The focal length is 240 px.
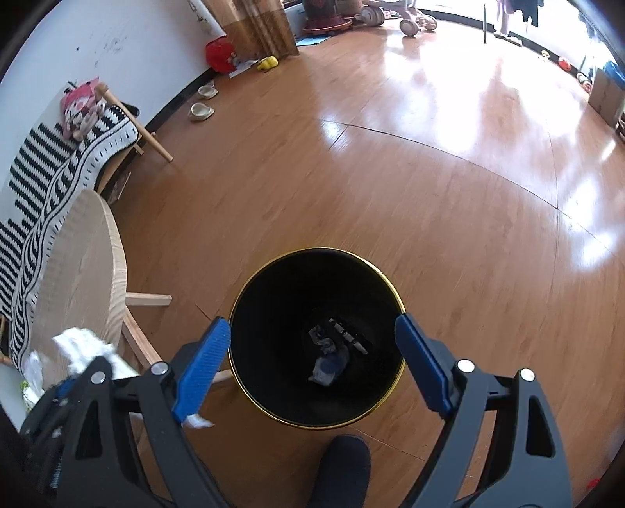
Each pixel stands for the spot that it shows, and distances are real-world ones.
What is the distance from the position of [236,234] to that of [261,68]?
1316mm

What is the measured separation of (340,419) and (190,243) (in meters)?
0.738

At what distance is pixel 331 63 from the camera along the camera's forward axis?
105.5cm

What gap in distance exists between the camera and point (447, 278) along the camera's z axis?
1.635 ft

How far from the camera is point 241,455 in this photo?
17.75 inches

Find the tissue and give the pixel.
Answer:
(78, 348)

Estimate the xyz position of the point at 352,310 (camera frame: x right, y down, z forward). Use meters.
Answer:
(0.079, 0.108, 0.469)

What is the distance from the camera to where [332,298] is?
0.478m

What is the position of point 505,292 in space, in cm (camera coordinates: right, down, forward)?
(46.6, 8.7, 43.8)

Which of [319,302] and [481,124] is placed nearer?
[319,302]

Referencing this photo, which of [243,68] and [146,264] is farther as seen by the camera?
[243,68]

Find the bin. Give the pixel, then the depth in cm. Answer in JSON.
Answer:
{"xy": [274, 262], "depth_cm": 33.8}

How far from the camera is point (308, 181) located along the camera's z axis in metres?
0.718

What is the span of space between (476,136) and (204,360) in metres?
0.946

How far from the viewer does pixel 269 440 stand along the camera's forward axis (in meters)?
0.456

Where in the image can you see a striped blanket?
(59,176)

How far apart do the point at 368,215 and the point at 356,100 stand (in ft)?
1.934

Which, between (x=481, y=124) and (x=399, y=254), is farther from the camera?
(x=481, y=124)

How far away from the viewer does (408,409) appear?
0.414 meters

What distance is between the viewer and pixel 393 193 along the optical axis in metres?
0.622
